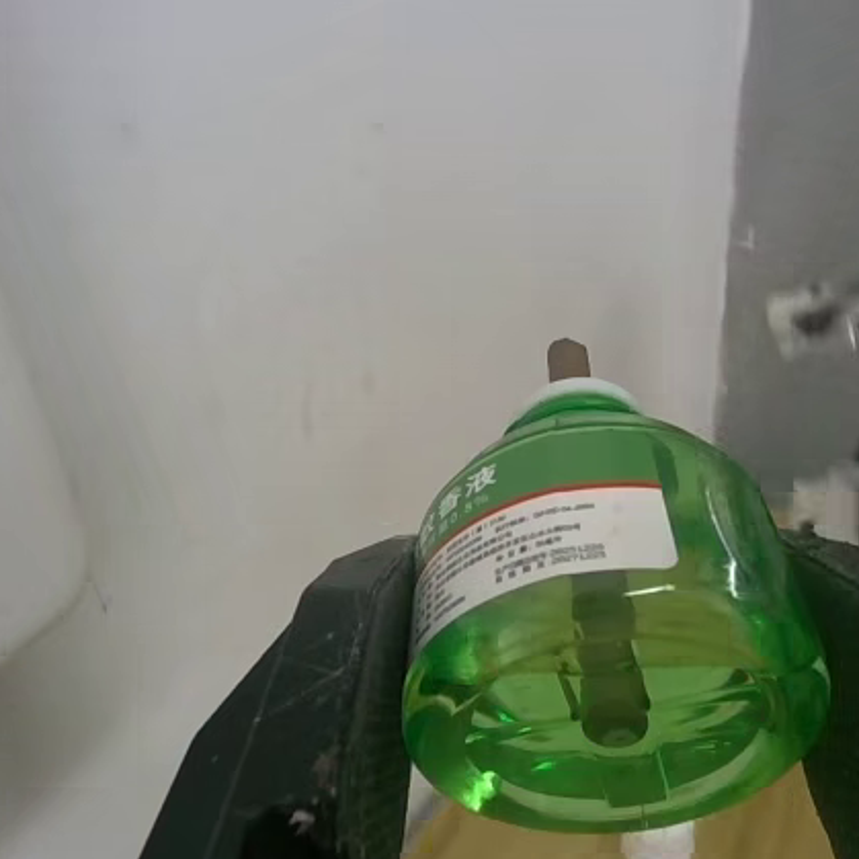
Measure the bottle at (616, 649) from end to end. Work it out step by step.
Physical size ≈ 4.6 cm
Endpoints: (431, 507), (779, 774)
Size in pixels = √((779 - 431)² + (774 - 507)²) = 439 px
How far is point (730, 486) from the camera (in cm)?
8.2
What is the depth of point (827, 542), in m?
0.086
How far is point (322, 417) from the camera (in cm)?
24.4
